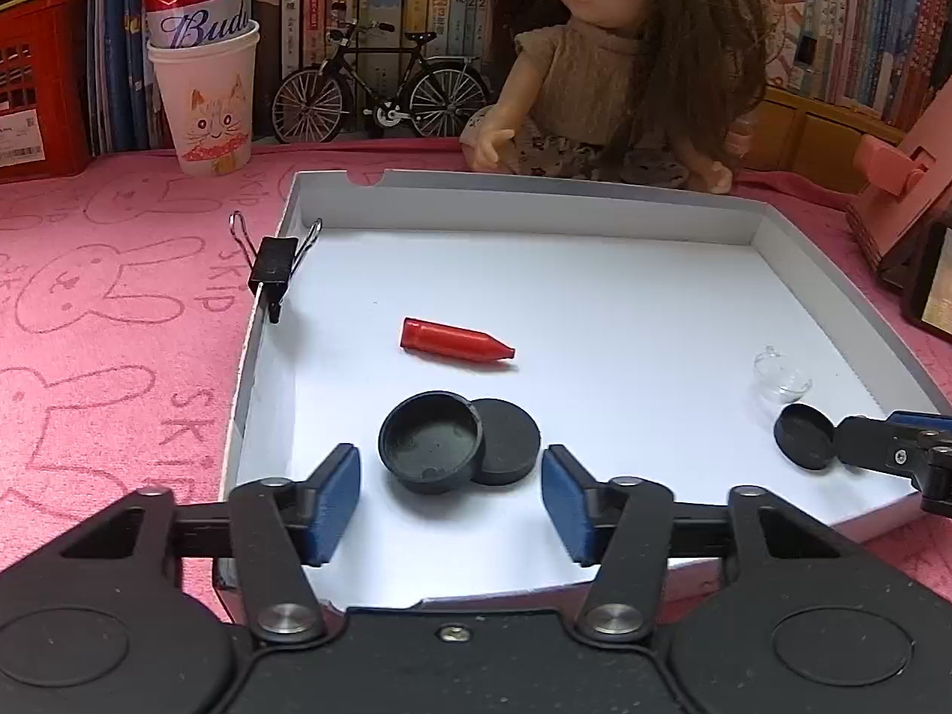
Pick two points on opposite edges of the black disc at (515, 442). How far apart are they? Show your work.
Actual span ≈ 2.0 cm
Edge pixels: (482, 442), (541, 442)
Span in pixels = 541 - 482 = 59 px
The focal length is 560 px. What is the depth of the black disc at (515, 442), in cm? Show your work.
Depth = focal length · actual span / span in pixels = 560 · 2.0 / 59 = 19.0 cm
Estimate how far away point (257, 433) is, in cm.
16.6
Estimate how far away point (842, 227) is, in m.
0.420
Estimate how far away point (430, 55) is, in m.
0.411
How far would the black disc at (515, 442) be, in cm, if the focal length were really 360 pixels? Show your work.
Depth = focal length · actual span / span in pixels = 360 · 2.0 / 59 = 12.2 cm
